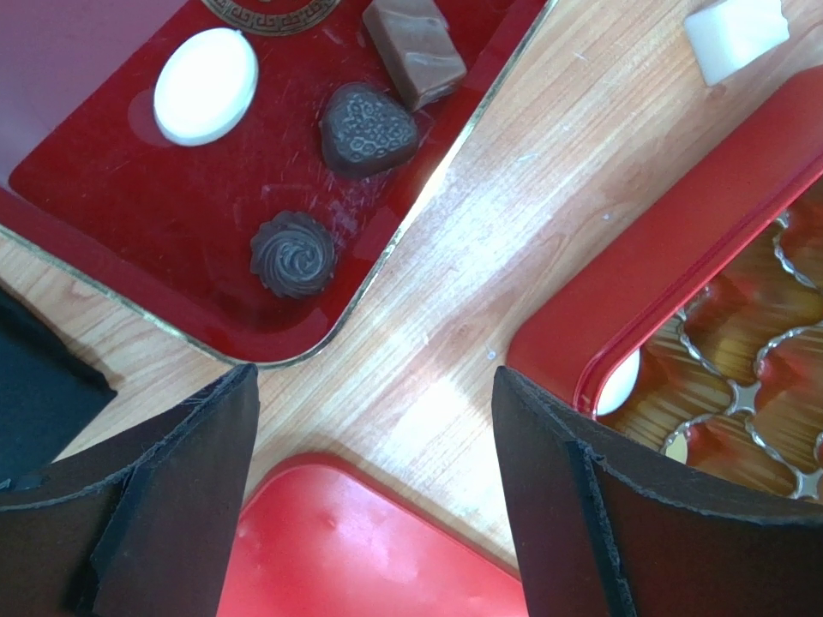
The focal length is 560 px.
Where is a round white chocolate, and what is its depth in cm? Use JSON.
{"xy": [203, 95], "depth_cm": 17.0}
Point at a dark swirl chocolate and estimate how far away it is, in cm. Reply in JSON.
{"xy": [291, 242], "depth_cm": 17.7}
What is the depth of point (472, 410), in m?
0.218
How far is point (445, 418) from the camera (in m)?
0.216
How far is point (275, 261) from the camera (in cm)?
17.8
